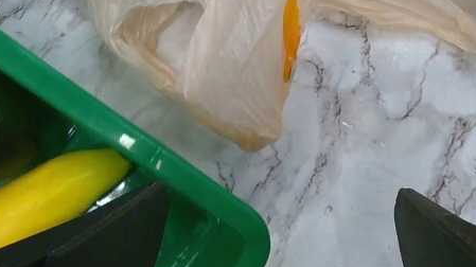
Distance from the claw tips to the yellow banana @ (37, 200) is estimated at 106 millimeters.
